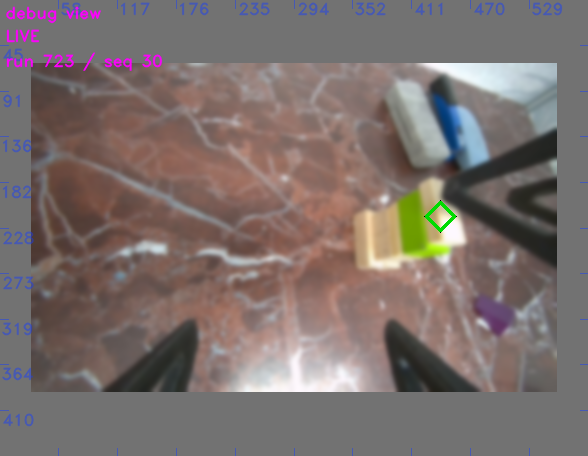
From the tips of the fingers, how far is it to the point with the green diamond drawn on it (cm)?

The point with the green diamond drawn on it is 16.8 centimetres away.

